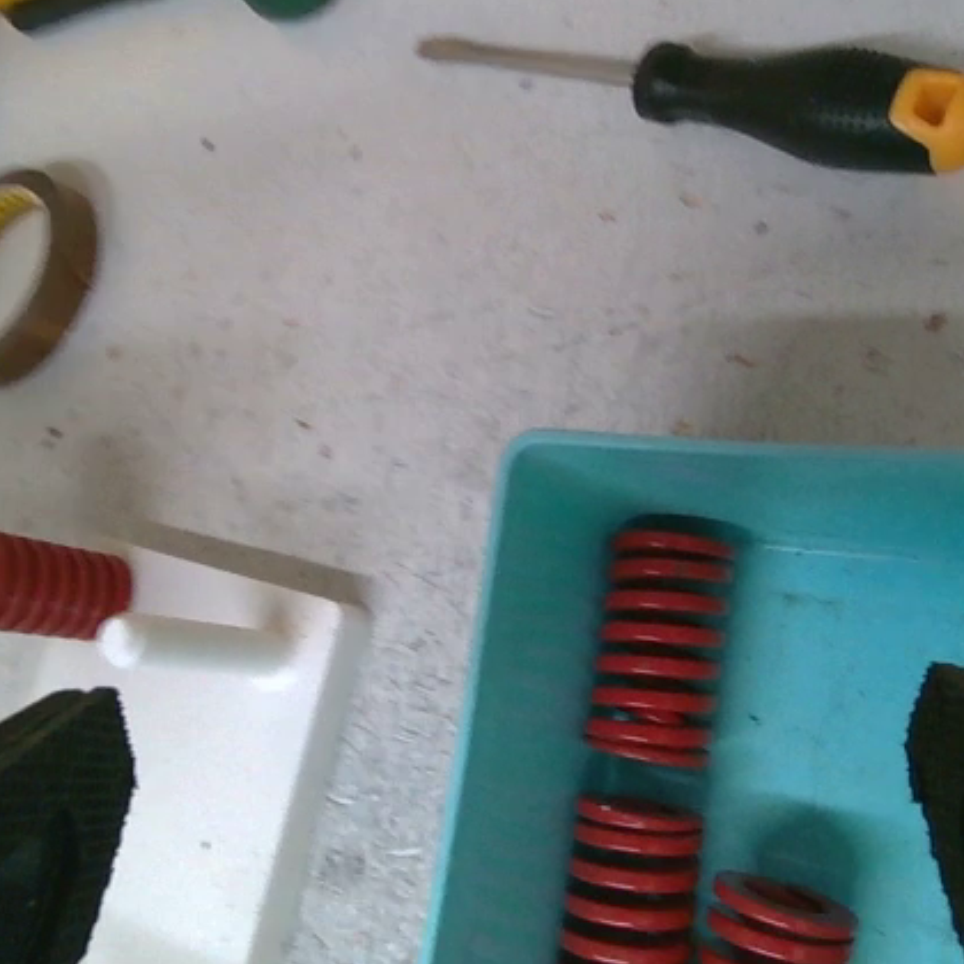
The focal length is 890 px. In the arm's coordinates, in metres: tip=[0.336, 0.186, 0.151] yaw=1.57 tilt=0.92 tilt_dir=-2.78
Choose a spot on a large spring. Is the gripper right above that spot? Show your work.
Large spring: pixel (666, 643)
Going straight down, the gripper lands at: (753, 744)
Offset right in the picture ≈ -0.013 m
Offset up in the picture ≈ 0.022 m
Picture right, in the arm's axes = (cos(yaw), sin(yaw)) = (cos(1.57), sin(1.57)) = (0.001, 1.000)
Picture up, in the arm's axes = (-sin(yaw), cos(yaw)) = (-1.000, 0.001)
Move = offset right · picture right + offset up · picture up = -0.013 · (0.001, 1.000) + 0.022 · (-1.000, 0.001) = (-0.022, -0.013) m
Goal = tip + move = (0.336, 0.186) + (-0.022, -0.013) = (0.314, 0.173) m
Length of the move = √((-0.022)² + (-0.013)²) = 0.026 m
Lined up (within 0.02 m)? 0.026 ≥ 0.02, so no
